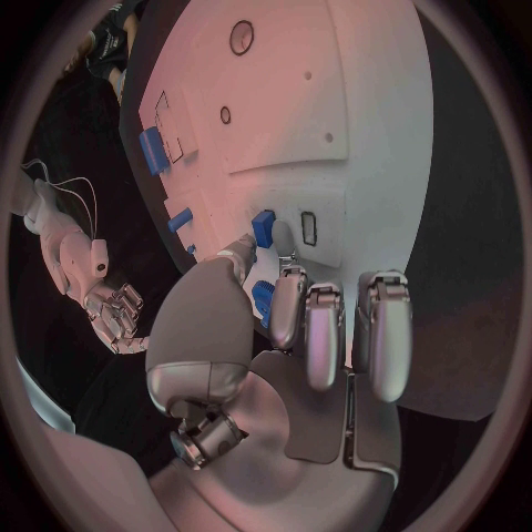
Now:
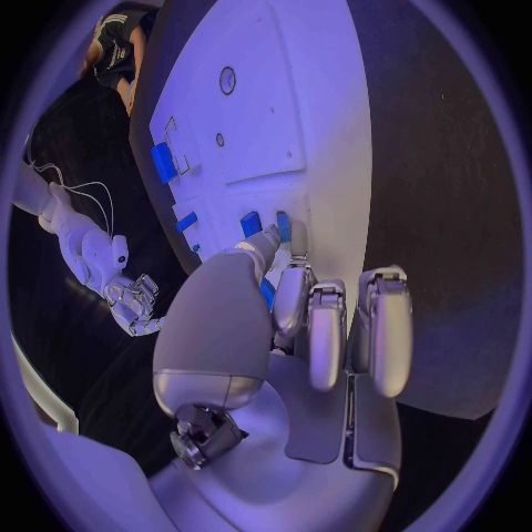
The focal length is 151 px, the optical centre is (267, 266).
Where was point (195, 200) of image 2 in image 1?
[190, 193]
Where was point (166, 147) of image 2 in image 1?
[157, 132]
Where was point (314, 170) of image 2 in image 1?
[358, 162]
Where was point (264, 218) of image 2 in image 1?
[282, 219]
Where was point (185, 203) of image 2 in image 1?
[178, 198]
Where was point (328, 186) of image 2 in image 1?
[374, 186]
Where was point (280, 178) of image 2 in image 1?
[309, 169]
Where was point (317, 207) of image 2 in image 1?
[356, 211]
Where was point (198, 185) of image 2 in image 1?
[194, 176]
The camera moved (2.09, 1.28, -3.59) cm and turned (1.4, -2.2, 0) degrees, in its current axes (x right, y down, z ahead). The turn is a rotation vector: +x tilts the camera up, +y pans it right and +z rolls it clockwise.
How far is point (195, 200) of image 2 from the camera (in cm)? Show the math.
Same point in image 1: (190, 193)
Lens distortion: too large to triangulate
Depth by eye ≈ 23.4 cm
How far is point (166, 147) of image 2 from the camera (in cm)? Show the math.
Same point in image 1: (157, 132)
Lens distortion: too large to triangulate
Depth by eye ≈ 20.4 cm
